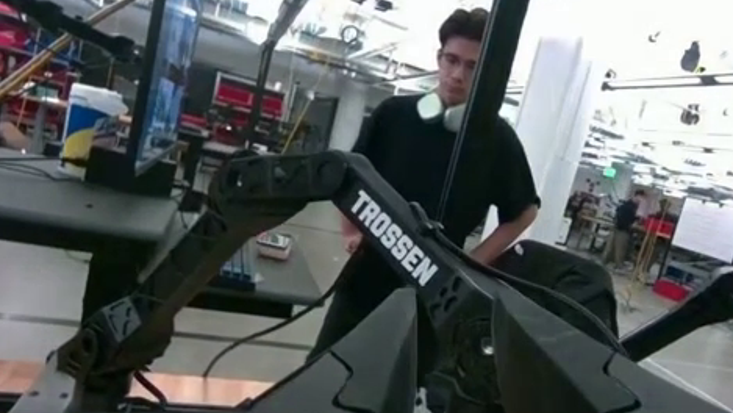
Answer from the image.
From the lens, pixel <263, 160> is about 43.6 centimeters away.
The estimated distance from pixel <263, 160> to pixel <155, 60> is 56.7 centimeters.
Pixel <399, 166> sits 127.9 centimeters from the camera.
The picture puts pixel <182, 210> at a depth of 120.1 centimeters.
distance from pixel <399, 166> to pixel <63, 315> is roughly 219.8 centimeters
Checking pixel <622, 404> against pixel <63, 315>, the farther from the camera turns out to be pixel <63, 315>.
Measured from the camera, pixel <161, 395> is 64.6 centimeters away.
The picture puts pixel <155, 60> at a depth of 89.1 centimeters.
